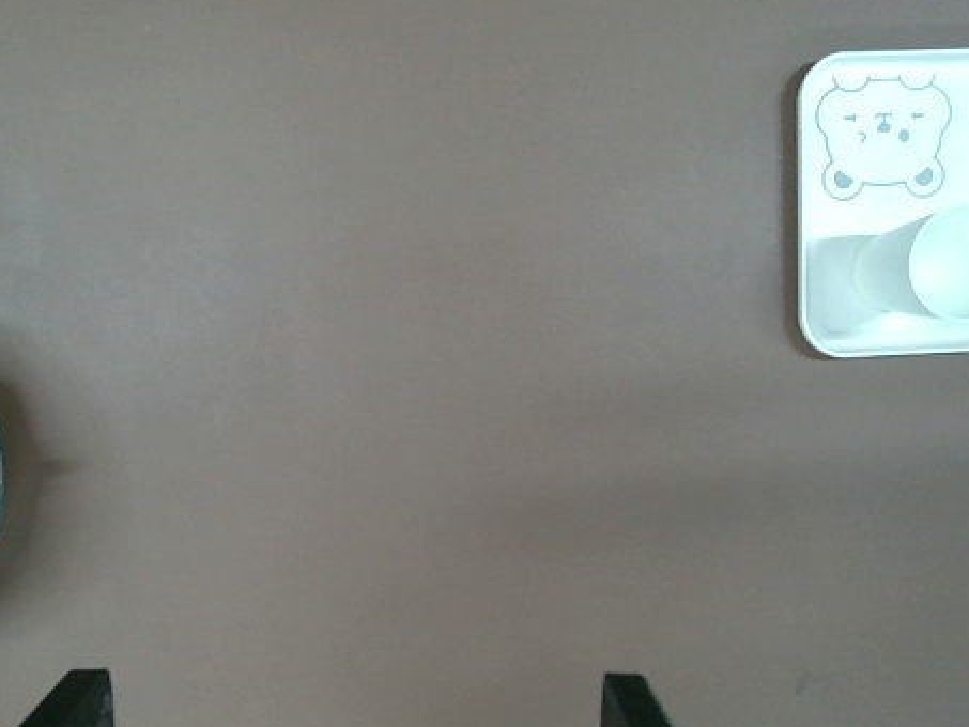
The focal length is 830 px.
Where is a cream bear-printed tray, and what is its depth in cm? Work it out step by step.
Position in the image: (942, 159)
Edges: (942, 52), (942, 351)
Size in the image = 351 - 52 = 299 px
True size ~ 22.1 cm
Distance = focal length * true size / size in the image = 830 * 22.1 / 299 = 61.3 cm
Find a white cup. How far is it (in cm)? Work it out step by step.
Position in the image: (946, 266)
Edges: (935, 214), (935, 317)
Size in the image = 317 - 214 = 103 px
True size ~ 6.6 cm
Distance = focal length * true size / size in the image = 830 * 6.6 / 103 = 53.2 cm
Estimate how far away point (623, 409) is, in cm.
62.2
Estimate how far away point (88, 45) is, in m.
0.584
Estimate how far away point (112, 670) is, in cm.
62.5
